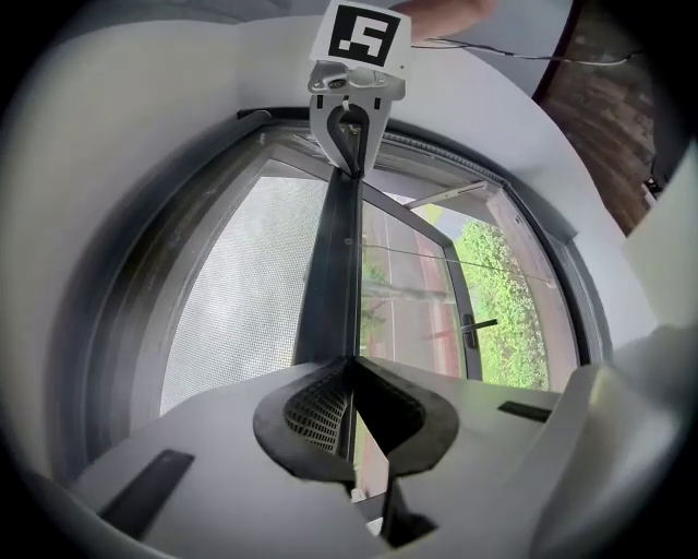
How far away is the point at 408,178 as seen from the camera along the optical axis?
0.474 meters

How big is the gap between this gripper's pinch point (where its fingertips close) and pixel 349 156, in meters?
0.216

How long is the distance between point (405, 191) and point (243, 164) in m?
0.488

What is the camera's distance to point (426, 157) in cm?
37.6

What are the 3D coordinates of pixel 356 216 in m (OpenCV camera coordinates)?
(0.007, -0.062, 0.157)

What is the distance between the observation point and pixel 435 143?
35.5 centimetres

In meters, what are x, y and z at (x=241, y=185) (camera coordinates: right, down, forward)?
(-0.204, -0.180, 0.255)

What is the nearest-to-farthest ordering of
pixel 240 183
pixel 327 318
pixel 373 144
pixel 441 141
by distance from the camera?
1. pixel 327 318
2. pixel 373 144
3. pixel 240 183
4. pixel 441 141

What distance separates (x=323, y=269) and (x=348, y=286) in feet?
0.079

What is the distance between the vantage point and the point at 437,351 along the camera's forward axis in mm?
404

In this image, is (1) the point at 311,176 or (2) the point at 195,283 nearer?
(2) the point at 195,283

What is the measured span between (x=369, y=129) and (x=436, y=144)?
36.7 cm

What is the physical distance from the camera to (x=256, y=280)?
0.797 ft

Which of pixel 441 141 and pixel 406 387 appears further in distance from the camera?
pixel 441 141

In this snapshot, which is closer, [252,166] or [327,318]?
[327,318]

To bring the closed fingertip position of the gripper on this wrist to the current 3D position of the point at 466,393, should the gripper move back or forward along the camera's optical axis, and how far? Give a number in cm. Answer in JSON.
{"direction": "back", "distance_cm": 6.1}

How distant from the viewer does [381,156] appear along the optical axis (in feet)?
1.332

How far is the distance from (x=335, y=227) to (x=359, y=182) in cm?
8.8

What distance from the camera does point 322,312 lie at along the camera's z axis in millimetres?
117

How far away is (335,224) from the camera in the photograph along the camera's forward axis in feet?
0.485

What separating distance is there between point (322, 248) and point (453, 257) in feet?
2.297

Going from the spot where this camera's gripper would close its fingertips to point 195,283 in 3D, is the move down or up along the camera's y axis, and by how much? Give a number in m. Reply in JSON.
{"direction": "up", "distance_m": 0.048}

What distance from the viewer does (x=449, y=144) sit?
35.5cm

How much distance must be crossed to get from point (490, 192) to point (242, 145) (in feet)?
2.459

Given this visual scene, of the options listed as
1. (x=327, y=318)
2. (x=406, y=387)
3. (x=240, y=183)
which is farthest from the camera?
(x=240, y=183)

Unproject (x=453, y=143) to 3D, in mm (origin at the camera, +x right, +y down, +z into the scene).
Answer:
(305, -400, 352)

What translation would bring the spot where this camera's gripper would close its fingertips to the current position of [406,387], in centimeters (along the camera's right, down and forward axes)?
(1.8, -0.5, -4.5)
